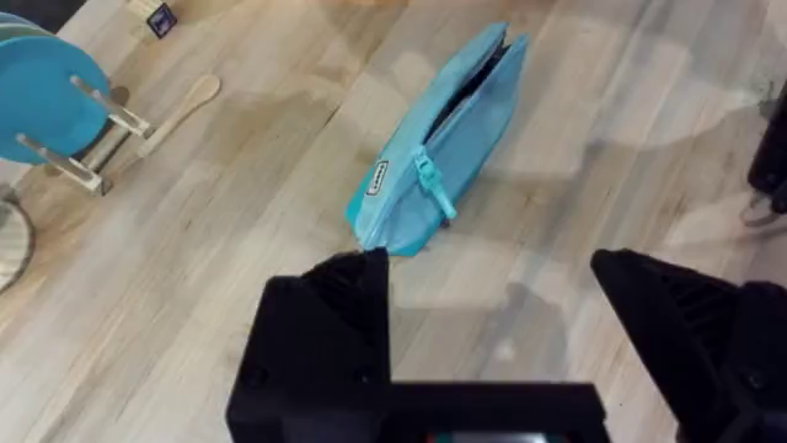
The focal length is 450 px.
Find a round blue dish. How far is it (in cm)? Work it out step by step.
Position in the image: (47, 111)
Edges: (54, 37), (54, 151)
Span in pixels = 151 - 37 = 114 px
Physical span ≈ 10.3 cm
Distance = focal length * physical span / span in pixels = 450 * 10.3 / 114 = 40.7 cm
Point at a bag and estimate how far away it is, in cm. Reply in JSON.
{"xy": [438, 148], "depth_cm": 34.7}
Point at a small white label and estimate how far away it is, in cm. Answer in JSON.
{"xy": [375, 183], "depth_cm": 37.6}
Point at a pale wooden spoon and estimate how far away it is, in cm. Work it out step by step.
Position in the image: (205, 87)
Edges: (139, 155), (217, 77)
Span in pixels = sqrt((217 - 139)^2 + (155 - 77)^2) = 110 px
Physical span ≈ 11.2 cm
Distance = focal length * physical span / span in pixels = 450 * 11.2 / 110 = 45.8 cm
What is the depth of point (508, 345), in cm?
39.2
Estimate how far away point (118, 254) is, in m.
0.421
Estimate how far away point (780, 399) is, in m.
0.097
